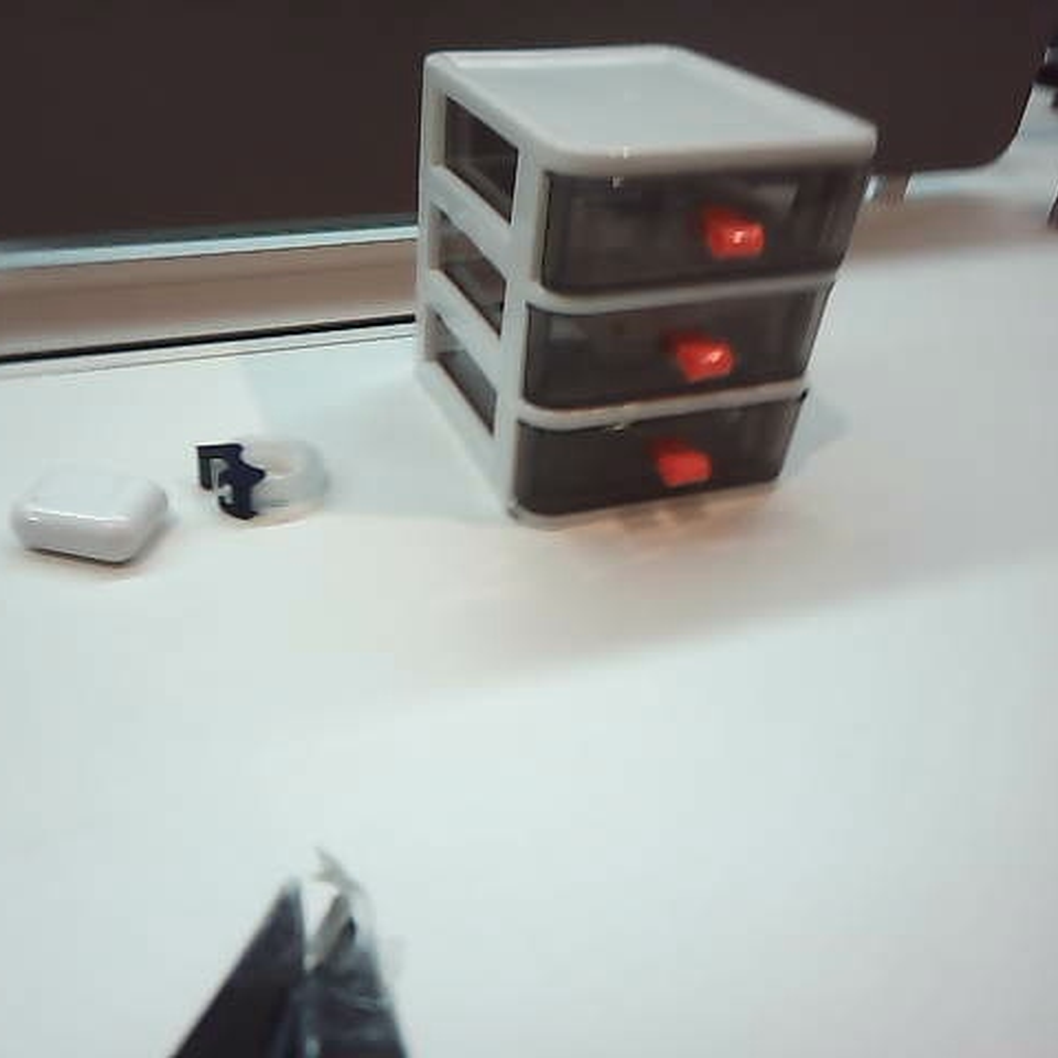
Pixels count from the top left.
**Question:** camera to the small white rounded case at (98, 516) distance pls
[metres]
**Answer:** Estimated at 0.393 metres.

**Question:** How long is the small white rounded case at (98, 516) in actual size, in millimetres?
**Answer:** Roughly 57 millimetres at its longest.

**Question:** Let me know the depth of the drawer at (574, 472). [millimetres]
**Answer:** The drawer at (574, 472) sits about 416 millimetres away.

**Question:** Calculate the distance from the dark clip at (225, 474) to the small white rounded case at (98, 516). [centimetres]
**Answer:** Approximately 5.8 centimetres.

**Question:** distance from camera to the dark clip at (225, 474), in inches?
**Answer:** 16.8 inches.

